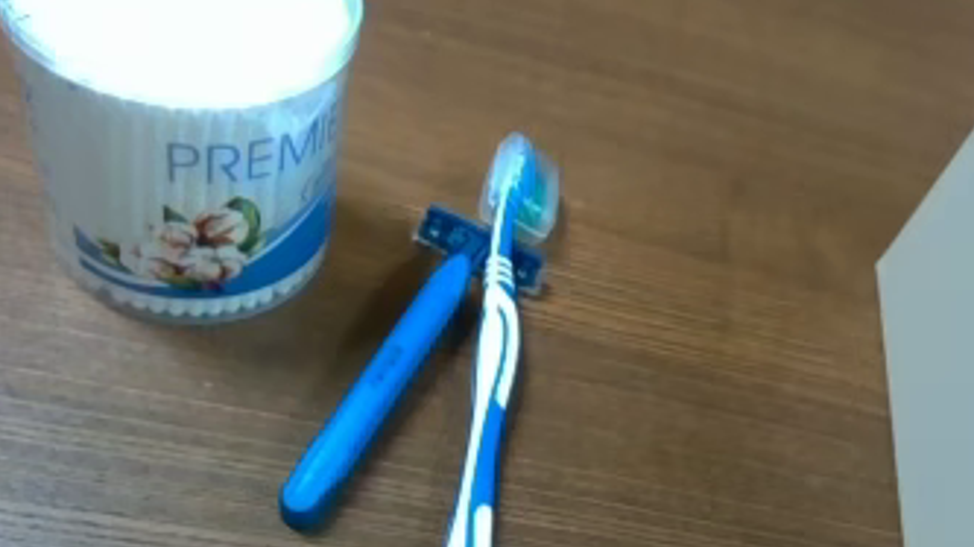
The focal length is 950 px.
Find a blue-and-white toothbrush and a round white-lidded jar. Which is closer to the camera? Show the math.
Blue-and-white toothbrush: pixel (522, 182), depth ~ 30.6 cm
Round white-lidded jar: pixel (179, 7), depth ~ 22.0 cm
Comparison: 22.0 < 30.6
Closer: round white-lidded jar
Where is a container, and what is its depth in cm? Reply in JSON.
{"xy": [171, 176], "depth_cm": 21.7}
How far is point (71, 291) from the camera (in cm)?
25.2
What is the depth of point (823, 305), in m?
0.342
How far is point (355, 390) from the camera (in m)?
0.245
